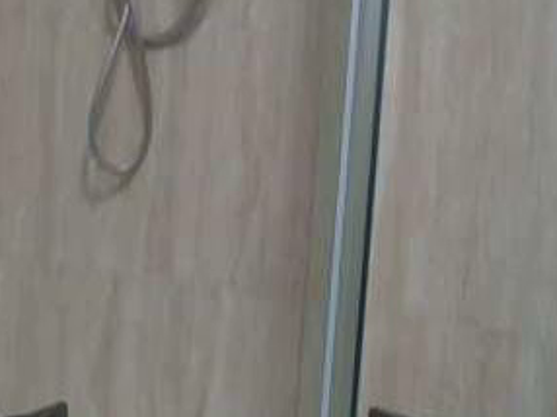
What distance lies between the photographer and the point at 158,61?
1.17 m

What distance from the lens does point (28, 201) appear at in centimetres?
115.8

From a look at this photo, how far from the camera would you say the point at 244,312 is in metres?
1.15

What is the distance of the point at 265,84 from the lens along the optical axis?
117.2 centimetres

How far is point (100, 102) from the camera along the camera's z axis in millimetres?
1168

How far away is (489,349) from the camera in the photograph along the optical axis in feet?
3.80

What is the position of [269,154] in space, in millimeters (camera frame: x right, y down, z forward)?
(-20, -75, 1166)

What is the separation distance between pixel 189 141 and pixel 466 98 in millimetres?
495

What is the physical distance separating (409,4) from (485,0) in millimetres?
129

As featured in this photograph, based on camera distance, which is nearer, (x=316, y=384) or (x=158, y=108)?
(x=316, y=384)

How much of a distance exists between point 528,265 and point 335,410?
0.53m

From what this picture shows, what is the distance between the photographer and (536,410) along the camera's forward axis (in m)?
1.15

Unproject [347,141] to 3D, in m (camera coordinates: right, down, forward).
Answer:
(0.080, -0.063, 0.789)

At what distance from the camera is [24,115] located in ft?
3.82

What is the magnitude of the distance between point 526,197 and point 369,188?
469mm

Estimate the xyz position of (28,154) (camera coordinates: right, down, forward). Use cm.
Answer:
(-48.0, -7.9, 116.2)

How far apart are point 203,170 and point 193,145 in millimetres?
40

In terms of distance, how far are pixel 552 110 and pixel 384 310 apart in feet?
1.27

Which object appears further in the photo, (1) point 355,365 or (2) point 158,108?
(2) point 158,108

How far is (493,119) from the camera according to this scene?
1176 mm
